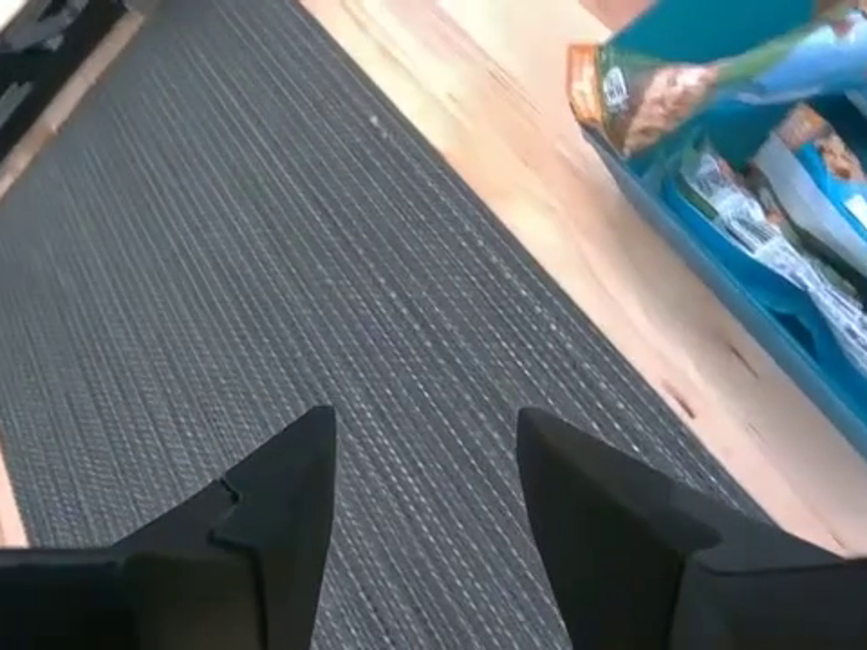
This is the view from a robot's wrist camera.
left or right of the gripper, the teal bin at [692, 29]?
Right
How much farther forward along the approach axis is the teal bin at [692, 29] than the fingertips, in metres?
0.125 metres
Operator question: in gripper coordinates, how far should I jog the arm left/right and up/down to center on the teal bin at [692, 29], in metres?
Right by 0.098 metres and up by 0.081 metres
